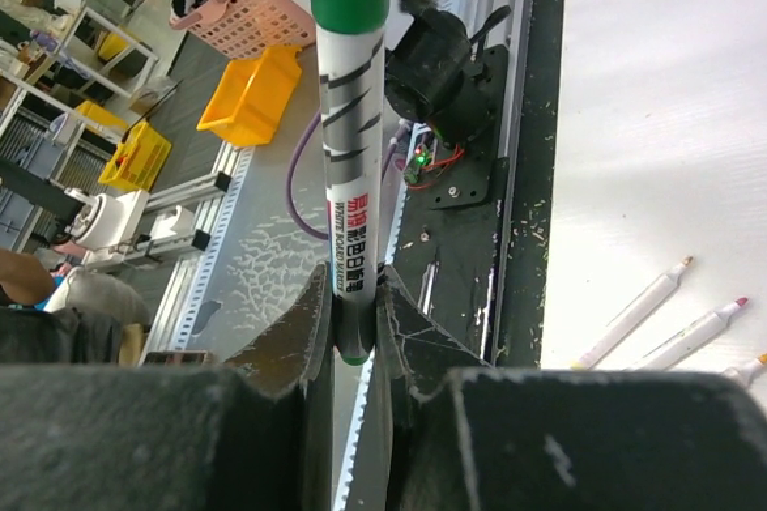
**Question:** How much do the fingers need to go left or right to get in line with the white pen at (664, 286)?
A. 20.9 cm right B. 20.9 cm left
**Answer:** A

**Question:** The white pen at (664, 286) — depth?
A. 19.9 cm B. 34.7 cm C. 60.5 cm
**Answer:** B

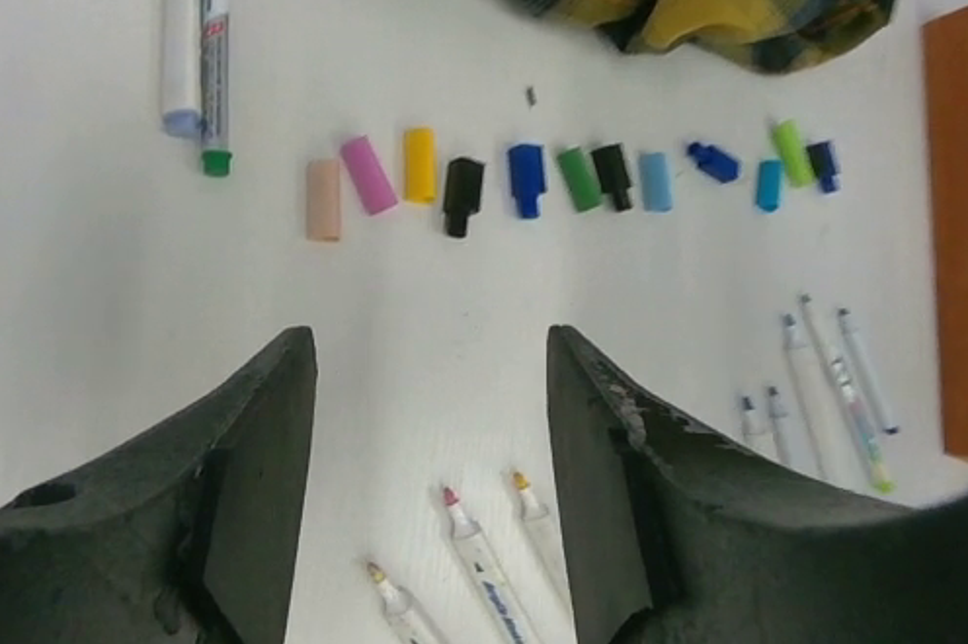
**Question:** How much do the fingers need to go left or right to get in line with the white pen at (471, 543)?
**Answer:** 1.4 cm right.

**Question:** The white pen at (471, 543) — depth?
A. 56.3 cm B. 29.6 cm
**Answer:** B

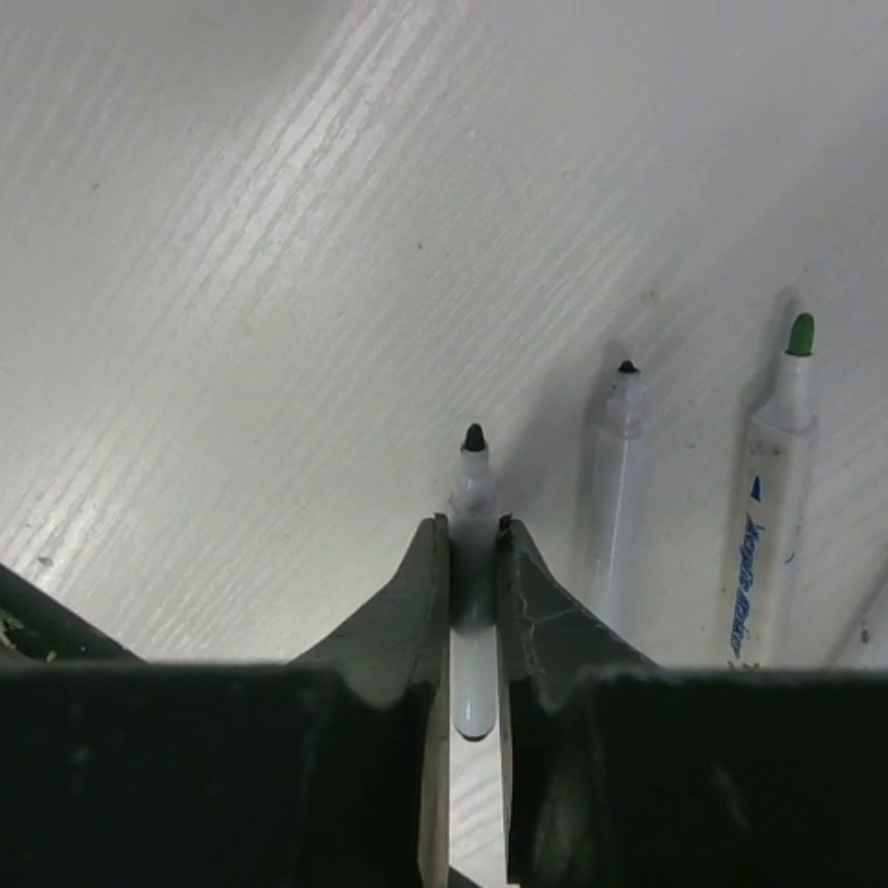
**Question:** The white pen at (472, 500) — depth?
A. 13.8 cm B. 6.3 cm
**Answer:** A

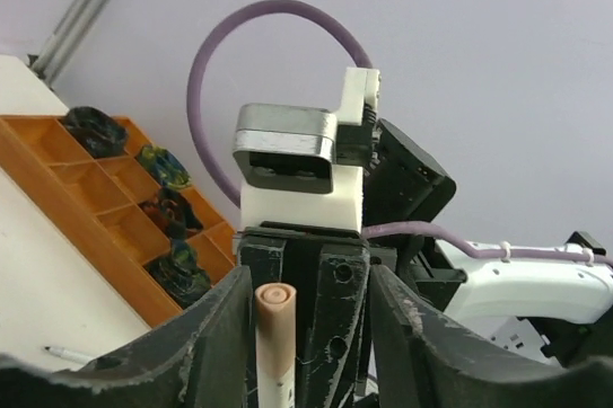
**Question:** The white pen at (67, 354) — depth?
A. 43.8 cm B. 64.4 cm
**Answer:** A

